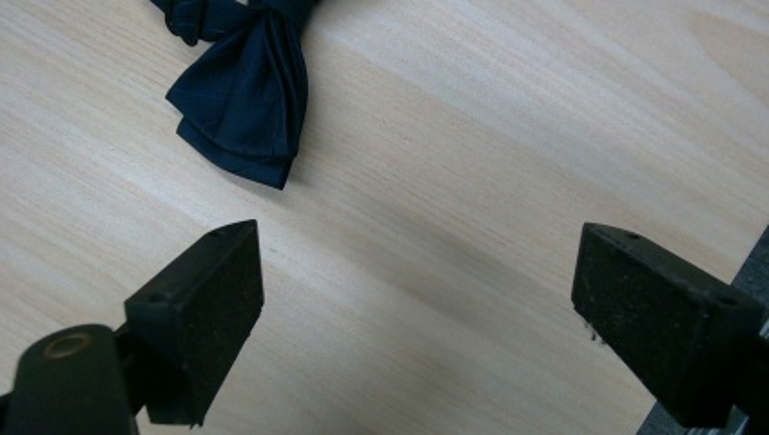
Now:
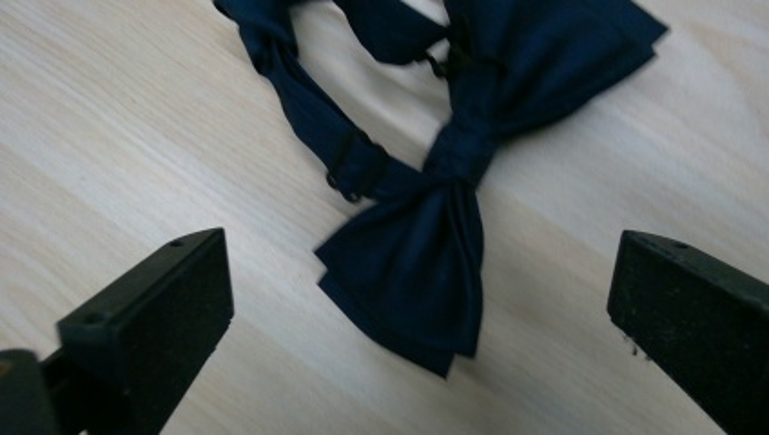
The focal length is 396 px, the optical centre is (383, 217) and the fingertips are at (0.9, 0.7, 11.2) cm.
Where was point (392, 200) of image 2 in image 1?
[223, 37]
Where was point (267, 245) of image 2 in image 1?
[132, 106]
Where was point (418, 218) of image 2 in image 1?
[246, 55]
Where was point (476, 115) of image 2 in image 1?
out of view
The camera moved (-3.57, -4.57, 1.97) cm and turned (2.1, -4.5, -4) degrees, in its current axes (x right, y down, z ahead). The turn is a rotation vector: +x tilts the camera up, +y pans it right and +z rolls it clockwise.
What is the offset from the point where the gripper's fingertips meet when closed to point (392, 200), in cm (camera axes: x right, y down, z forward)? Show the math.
Same point in image 1: (223, 37)
Lens distortion: small
Without the rotation = (223, 37) rotated by (-2.1, 4.5, 4) degrees = (272, 50)
Disparity in y = 50 - 200 = -150 px
Pixels from centre = 50 - 217 = -167 px
Depth = (focal length * move down - pixels from centre * move ahead) / disparity = (396 * (-4.57) - (-167) * 1.97) / (-150) = (-1809.72 - (-328.99)) / (-150) = -1480.73 / (-150) = 9.9 cm
Right of the camera = (x - centre x) * depth / focal length = (392 - 383) * 9.9 / 396 = 0.2 cm
Down from the camera = (y - centre y) * depth / focal length = (200 - 217) * 9.9 / 396 = -0.4 cm
From the fingertips = (right, down, depth) - fingertips = (0.2, -0.4, 9.9) - (0.9, 0.7, 11.2) = (-0.7, -1.1, -1.3) cm
Between the fingers? maybe
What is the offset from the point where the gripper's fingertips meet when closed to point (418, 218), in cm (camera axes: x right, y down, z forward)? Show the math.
Same point in image 1: (246, 55)
Lens distortion: small
Without the rotation = (246, 55) rotated by (-2.1, 4.5, 4) degrees = (292, 67)
Disparity in y = 67 - 218 = -151 px
Pixels from centre = 67 - 217 = -150 px
Depth = (focal length * move down - pixels from centre * move ahead) / disparity = (396 * (-4.57) - (-150) * 1.97) / (-151) = (-1809.72 - (-295.5)) / (-151) = -1514.22 / (-151) = 10.0 cm
Right of the camera = (x - centre x) * depth / focal length = (418 - 383) * 10.0 / 396 = 0.9 cm
Down from the camera = (y - centre y) * depth / focal length = (218 - 217) * 10.0 / 396 = 0.0 cm
From the fingertips = (right, down, depth) - fingertips = (0.9, 0.0, 10.0) - (0.9, 0.7, 11.2) = (0.0, -0.7, -1.2) cm
Between the fingers? yes
